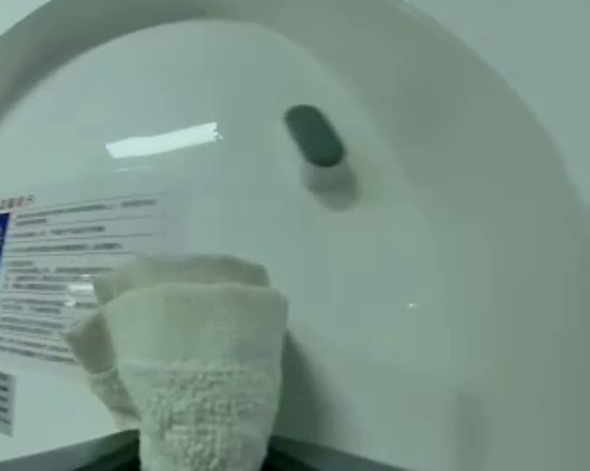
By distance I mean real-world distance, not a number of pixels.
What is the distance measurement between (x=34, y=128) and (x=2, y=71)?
3.26 inches

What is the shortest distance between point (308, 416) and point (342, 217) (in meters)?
0.086

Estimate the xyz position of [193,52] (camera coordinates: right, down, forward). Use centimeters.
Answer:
(-5.6, -12.2, 16.6)

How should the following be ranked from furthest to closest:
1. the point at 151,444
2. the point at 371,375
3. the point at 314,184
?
the point at 314,184 > the point at 371,375 > the point at 151,444

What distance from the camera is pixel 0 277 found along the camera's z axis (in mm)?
107

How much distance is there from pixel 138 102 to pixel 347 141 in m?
0.122

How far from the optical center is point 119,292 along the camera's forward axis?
74 millimetres

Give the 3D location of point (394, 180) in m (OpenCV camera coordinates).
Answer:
(0.047, -0.026, 0.140)

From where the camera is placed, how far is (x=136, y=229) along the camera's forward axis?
124 mm

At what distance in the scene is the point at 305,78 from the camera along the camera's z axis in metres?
0.158

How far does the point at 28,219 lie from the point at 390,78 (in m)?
0.226

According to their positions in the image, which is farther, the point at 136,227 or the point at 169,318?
the point at 136,227

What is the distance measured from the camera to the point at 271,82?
0.157m

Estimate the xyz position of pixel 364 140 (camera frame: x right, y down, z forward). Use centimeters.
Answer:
(3.5, -4.7, 14.6)

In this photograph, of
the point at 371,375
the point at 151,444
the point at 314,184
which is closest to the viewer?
the point at 151,444

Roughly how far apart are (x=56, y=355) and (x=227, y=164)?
133mm

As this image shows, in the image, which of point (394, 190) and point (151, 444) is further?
point (394, 190)

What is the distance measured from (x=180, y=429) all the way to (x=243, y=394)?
19 mm

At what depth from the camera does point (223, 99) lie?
0.152 metres

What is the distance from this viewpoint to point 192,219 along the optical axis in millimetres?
127

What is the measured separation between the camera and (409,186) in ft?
0.459

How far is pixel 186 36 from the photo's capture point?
0.173 meters

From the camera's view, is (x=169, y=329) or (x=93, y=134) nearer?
(x=169, y=329)
